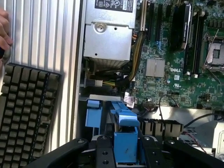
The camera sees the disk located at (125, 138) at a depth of twelve centimetres.
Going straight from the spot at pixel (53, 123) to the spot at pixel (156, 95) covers twenty-seven centimetres.
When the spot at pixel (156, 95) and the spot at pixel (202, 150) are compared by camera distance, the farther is the spot at pixel (156, 95).
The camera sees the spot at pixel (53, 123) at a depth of thirty-five centimetres.
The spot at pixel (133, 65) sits twenty-six centimetres from the camera.
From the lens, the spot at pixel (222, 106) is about thirty-six centimetres away.
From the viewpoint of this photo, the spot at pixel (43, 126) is thirty-two centimetres away.
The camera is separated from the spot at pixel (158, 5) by thirty-three centimetres.
